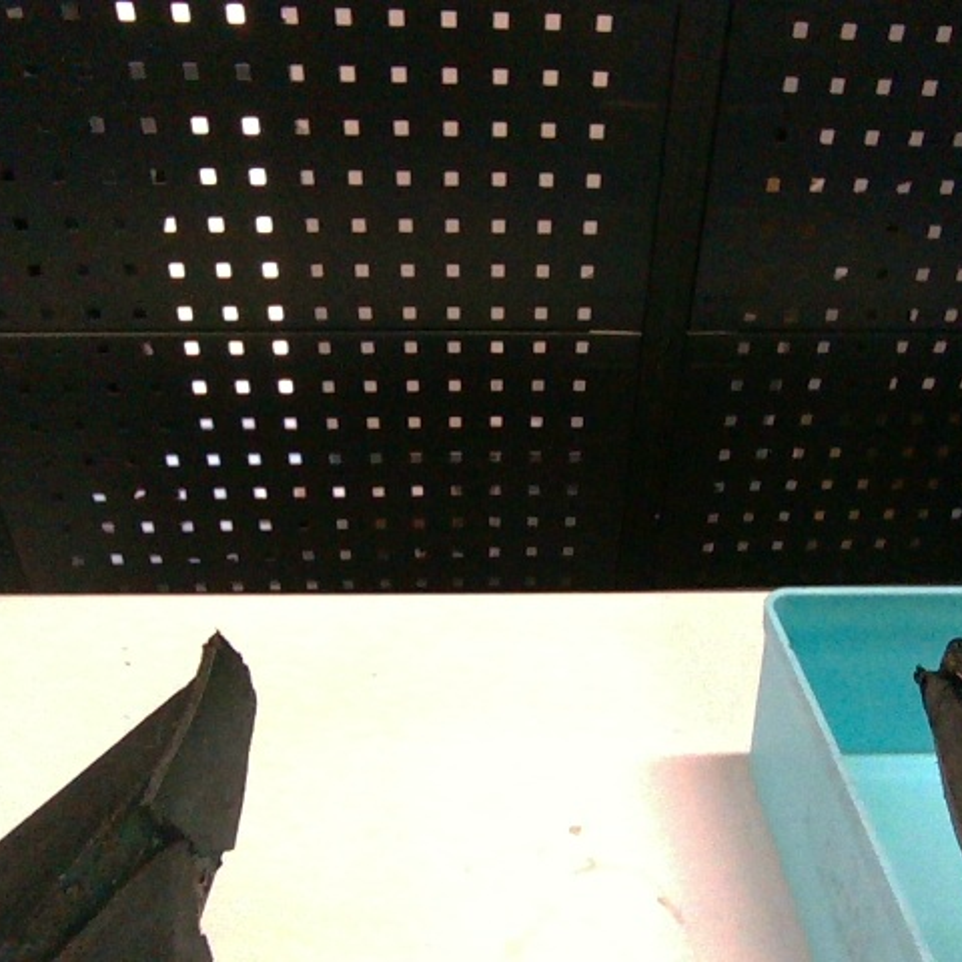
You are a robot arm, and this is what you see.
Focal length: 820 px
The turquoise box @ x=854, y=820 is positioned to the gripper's right.
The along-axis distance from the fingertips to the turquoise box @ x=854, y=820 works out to 10 centimeters.
